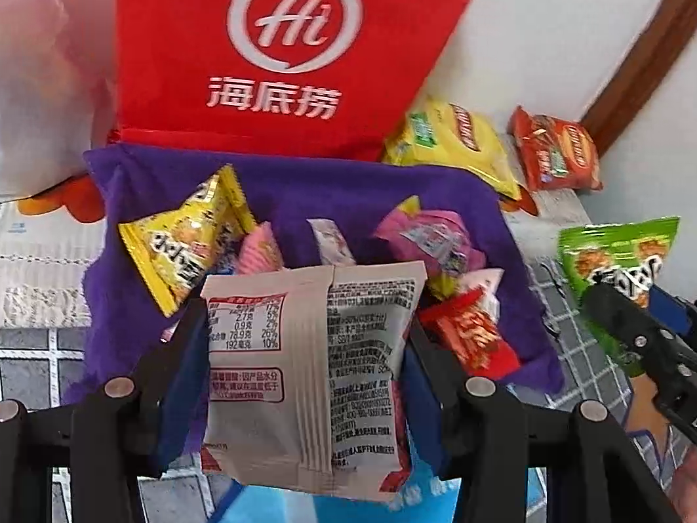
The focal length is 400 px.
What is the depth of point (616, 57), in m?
0.465
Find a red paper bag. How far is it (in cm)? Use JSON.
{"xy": [292, 14], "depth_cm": 23.6}
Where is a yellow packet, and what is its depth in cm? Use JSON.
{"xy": [181, 251], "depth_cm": 23.0}
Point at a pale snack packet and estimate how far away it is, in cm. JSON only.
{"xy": [312, 362], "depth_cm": 9.4}
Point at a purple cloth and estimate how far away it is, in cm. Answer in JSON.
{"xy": [364, 191], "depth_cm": 36.2}
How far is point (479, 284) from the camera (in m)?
0.287
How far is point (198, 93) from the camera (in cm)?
27.5
